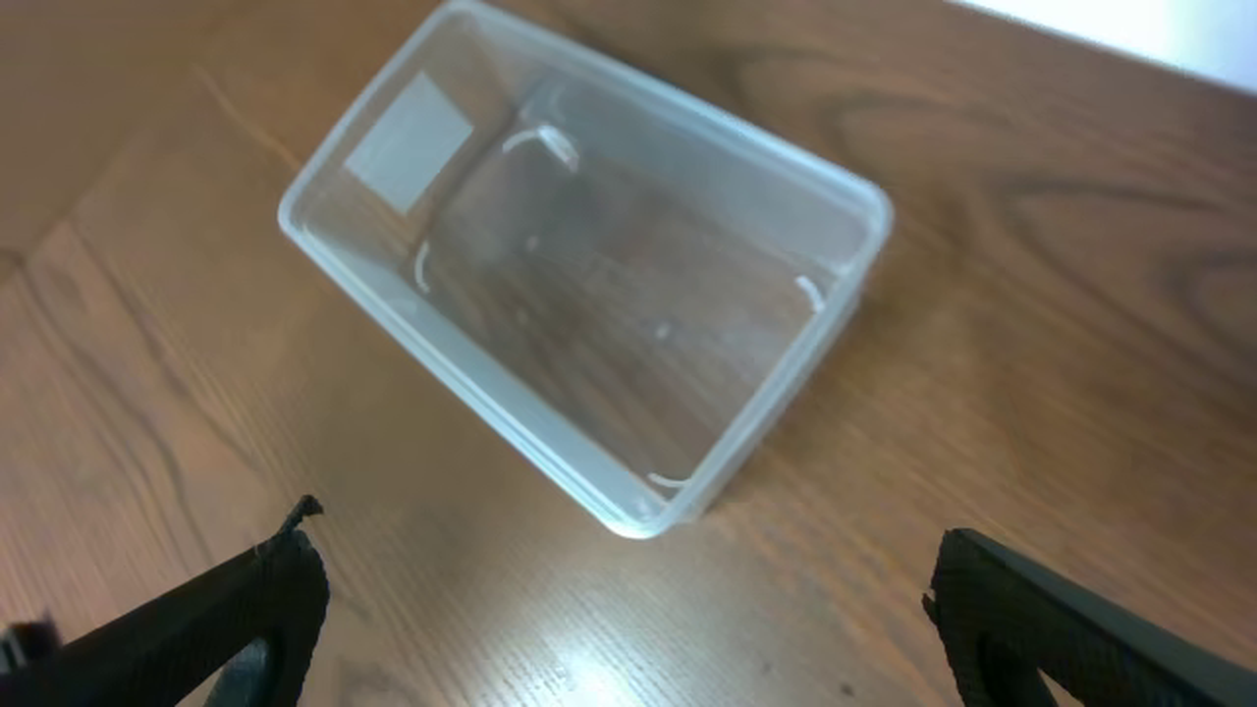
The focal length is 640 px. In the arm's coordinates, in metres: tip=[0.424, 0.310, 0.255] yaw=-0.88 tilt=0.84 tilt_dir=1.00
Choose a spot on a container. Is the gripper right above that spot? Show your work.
Container: pixel (603, 252)
Where the gripper would land: (787, 590)
Error right in the image ~ -0.100 m
Error up in the image ~ 0.210 m
Image right, in the arm's axes = (cos(yaw), sin(yaw)) = (cos(-0.88), sin(-0.88)) = (0.637, -0.771)
Image up, in the arm's axes = (-sin(yaw), cos(yaw)) = (0.771, 0.637)
Move = error right * image right + error up * image up = -0.100 * (0.637, -0.771) + 0.210 * (0.771, 0.637) = (0.098, 0.211) m
New position = tip + move = (0.424, 0.310) + (0.098, 0.211) = (0.522, 0.521) m
Distance to move = sqrt(0.098**2 + 0.211**2) = 0.233 m
Lined up (within 0.02 m)? 0.233 >= 0.02, so no
